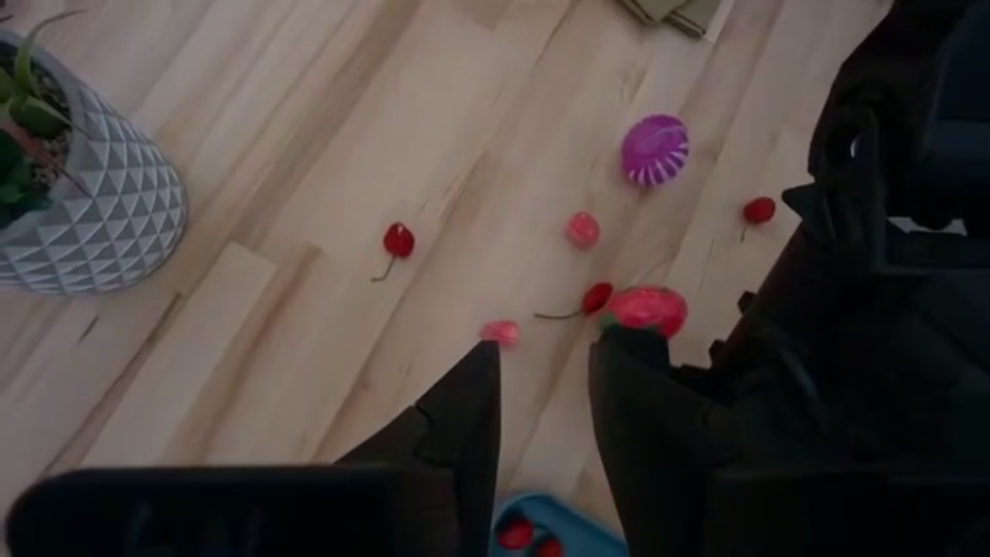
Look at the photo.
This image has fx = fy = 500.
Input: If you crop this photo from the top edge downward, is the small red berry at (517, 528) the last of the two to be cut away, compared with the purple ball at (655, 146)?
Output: Yes
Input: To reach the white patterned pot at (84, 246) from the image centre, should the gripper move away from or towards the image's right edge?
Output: Away from
